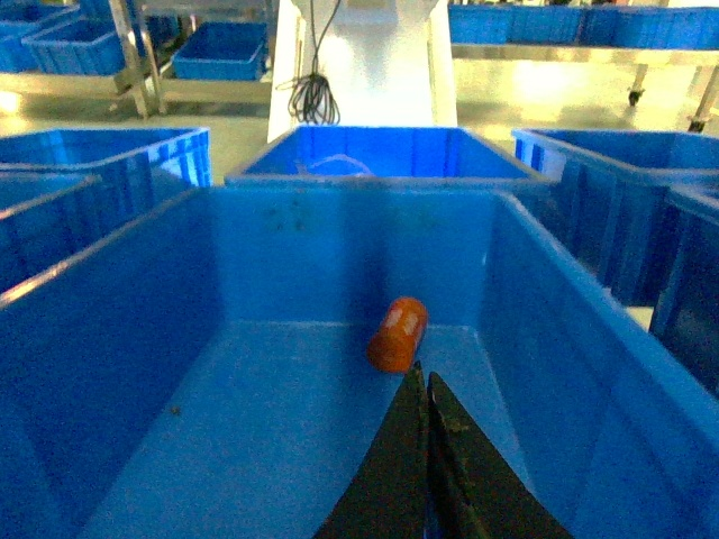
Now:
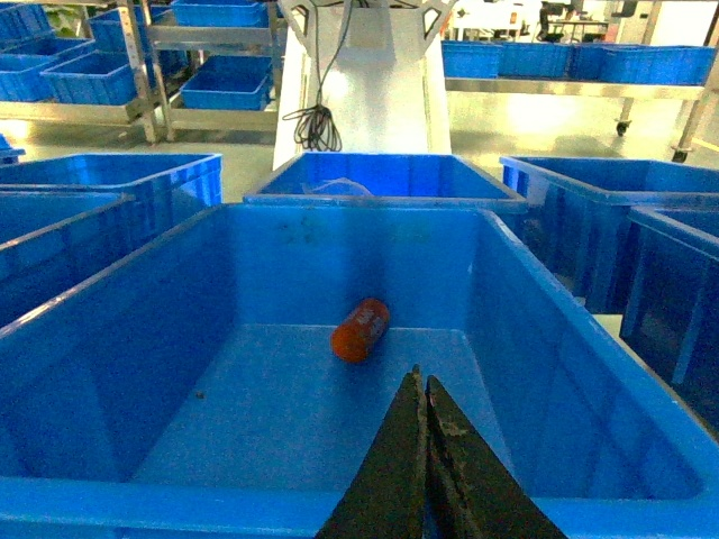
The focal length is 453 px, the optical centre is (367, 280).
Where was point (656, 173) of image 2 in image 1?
[683, 147]
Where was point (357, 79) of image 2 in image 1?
[356, 43]
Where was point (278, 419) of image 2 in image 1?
[264, 438]
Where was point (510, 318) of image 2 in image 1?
[536, 326]
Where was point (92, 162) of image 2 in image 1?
[69, 138]
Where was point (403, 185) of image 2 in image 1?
[407, 163]
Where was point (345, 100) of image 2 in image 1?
[344, 67]
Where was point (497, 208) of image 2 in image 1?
[514, 189]
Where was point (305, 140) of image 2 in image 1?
[300, 113]
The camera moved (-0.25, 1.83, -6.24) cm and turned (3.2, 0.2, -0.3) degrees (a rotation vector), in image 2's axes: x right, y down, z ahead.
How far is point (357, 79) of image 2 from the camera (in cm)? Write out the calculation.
Same point in image 1: (356, 43)
Lens distortion: small
Without the rotation = (356, 43) rotated by (-3.2, -0.2, 0.3) degrees = (356, 74)
Disparity in y = 74 - 79 = -5 px, too small to triangulate
Depth by eye ≈ 113.6 cm
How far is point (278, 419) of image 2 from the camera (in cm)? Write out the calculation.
Same point in image 1: (264, 438)
Lens distortion: small
Without the rotation = (264, 438) rotated by (-3.2, -0.2, 0.3) degrees = (259, 467)
Disparity in y = 467 - 419 = 48 px
Pixels from centre = 467 - 280 = 187 px
Depth = (focal length × move down - pixels from centre × move ahead) / disparity = (453 × 1.83 - 187 × (-6.24)) / 48 = (828.99 - (-1166.88)) / 48 = 1995.87 / 48 = 41.6 cm
